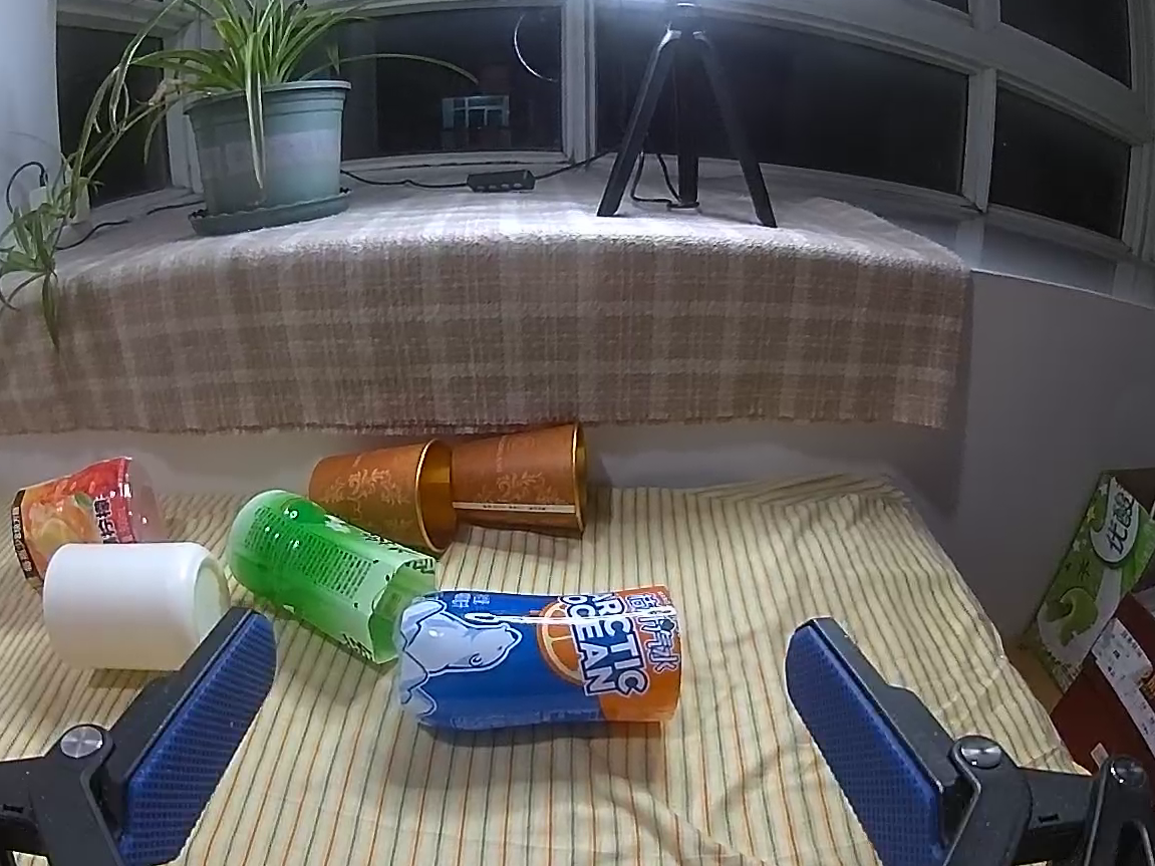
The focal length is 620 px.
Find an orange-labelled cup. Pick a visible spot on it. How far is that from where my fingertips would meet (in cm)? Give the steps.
Where the fingertips would meet: at (530, 602), depth ≈ 12.9 cm
Orange-labelled cup: at (512, 481), depth ≈ 39.3 cm
Forward = object depth - fingertip depth = 39.3 - 12.9 = 26.4 cm
Right of the fingertips ≈ -0.9 cm
Down from the fingertips ≈ -0.6 cm
Total distance = √(forward² + right² + down²) = √(26.4² + (-0.9)² + (-0.6)²) = 26.4 cm
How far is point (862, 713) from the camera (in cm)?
7.7
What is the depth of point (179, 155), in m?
0.94
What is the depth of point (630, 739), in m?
0.27
